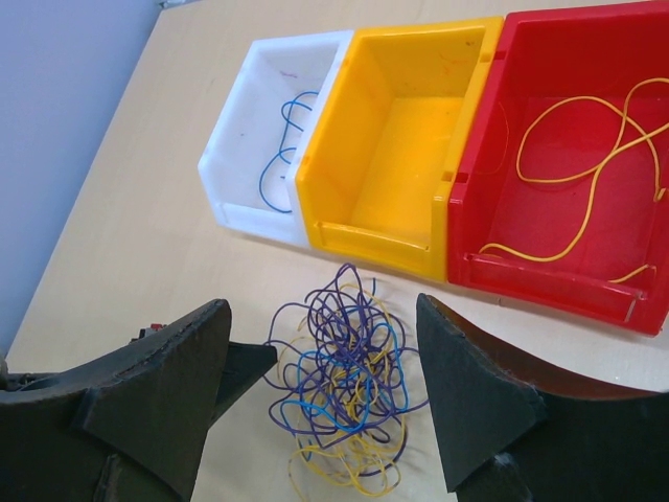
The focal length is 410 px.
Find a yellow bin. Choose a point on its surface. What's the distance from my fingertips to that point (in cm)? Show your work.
Where the fingertips would meet: at (322, 307), depth ≈ 14.9 cm
Yellow bin: at (377, 172), depth ≈ 37.5 cm
Ahead = object depth − fingertip depth = 37.5 − 14.9 = 22.6 cm
Right of the fingertips ≈ 4.3 cm
Down from the fingertips ≈ -9.3 cm
Straight-line distance = √(ahead² + right² + down²) = √(22.6² + 4.3² + (-9.3)²) = 24.8 cm
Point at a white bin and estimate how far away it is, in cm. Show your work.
Location: (286, 67)
Edges: (247, 232), (288, 38)
Apparent size = √((288 − 247)² + (232 − 38)²) = 198 px
Real size ≈ 18.2 cm
Distance = focal length × real size / apparent size = 410 × 18.2 / 198 = 37.7 cm
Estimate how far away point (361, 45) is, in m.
0.331
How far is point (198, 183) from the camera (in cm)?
50.3
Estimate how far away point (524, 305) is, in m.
0.287
